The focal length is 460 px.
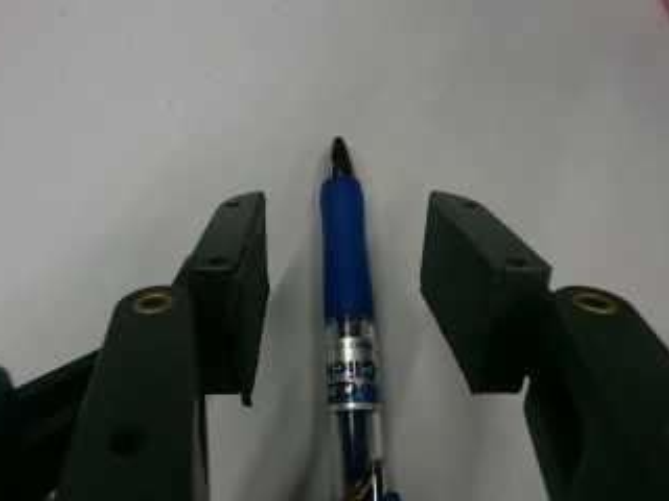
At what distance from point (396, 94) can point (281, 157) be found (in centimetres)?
4.5

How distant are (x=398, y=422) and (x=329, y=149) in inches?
3.07

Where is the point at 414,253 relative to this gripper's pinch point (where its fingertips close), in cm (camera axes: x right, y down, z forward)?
(1.7, -0.1, 1.0)

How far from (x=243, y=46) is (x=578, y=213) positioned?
0.386 ft

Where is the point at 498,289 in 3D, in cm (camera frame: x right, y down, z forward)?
(2.6, 0.6, 7.5)

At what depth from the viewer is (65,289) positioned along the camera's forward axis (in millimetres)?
109

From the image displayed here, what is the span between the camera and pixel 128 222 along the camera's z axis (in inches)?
4.68

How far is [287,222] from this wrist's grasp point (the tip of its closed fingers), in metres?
0.023

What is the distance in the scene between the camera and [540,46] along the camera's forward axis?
6.41 inches

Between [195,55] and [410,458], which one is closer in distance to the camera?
[410,458]

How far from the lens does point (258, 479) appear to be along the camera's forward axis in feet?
0.310

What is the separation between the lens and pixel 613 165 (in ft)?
0.464

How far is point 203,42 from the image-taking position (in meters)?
0.151

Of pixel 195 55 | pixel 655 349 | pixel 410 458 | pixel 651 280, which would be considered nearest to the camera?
pixel 655 349

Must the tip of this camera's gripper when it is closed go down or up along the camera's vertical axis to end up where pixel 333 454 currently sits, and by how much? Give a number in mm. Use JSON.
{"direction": "down", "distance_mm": 41}

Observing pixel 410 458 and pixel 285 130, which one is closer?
pixel 410 458

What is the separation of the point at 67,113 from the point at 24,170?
0.89 inches

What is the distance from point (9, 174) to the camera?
0.402 ft

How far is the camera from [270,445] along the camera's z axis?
3.84 inches

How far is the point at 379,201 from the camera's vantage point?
0.422ft

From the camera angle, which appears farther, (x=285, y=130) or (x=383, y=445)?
(x=285, y=130)

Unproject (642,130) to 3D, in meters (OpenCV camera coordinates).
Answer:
(0.098, -0.038, 0.149)

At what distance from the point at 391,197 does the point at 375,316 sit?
0.036m

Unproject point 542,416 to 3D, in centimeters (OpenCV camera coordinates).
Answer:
(3.3, 2.7, 7.4)

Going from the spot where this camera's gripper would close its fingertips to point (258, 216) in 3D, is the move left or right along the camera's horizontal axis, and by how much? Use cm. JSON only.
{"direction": "left", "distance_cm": 2.0}

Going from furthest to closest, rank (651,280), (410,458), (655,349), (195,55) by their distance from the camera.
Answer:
(195,55), (651,280), (410,458), (655,349)

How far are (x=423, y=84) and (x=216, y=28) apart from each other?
7.4 cm
